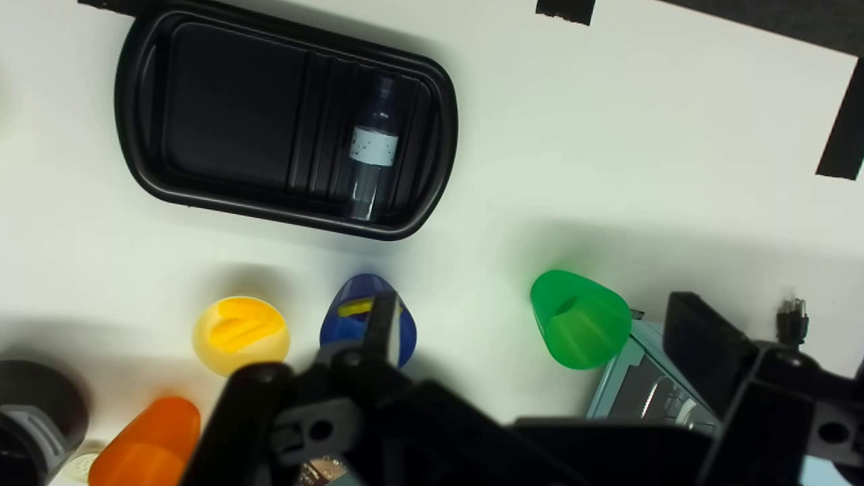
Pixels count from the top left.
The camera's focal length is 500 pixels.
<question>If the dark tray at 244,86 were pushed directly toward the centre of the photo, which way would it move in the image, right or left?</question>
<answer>Right.</answer>
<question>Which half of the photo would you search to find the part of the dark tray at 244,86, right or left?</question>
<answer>Left.</answer>
